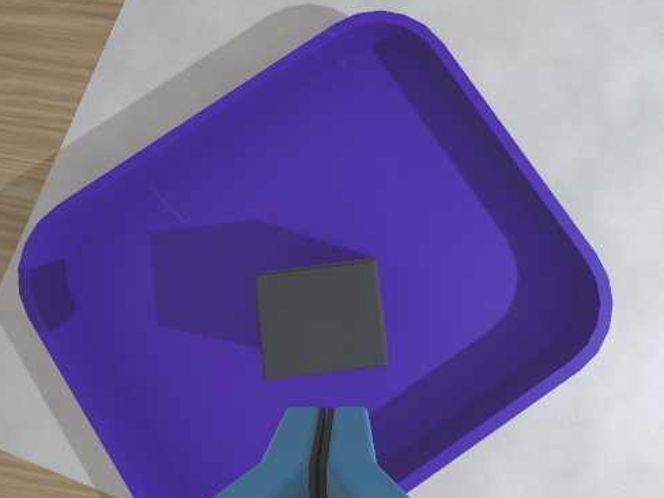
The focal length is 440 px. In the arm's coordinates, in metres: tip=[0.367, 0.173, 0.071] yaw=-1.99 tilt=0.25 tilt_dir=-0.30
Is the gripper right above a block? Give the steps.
Block: pixel (320, 319)
Spot straight below the gripper: (352, 355)
Offset right in the image ≈ -0.010 m
Offset up in the image ≈ 0.022 m
Image right, in the arm's axes = (cos(yaw), sin(yaw)) = (cos(-1.99), sin(-1.99)) = (-0.407, -0.913)
Image up, in the arm's axes = (-sin(yaw), cos(yaw)) = (0.913, -0.407)
Move = offset right · image right + offset up · image up = -0.010 · (-0.407, -0.913) + 0.022 · (0.913, -0.407) = (0.024, 0.000) m
Goal = tip + move = (0.367, 0.173) + (0.024, 0.000) = (0.391, 0.173) m
Distance to move = √(0.024² + 0.000²) = 0.024 m
Lined up (within 0.02 m)? 0.024 ≥ 0.02, so no
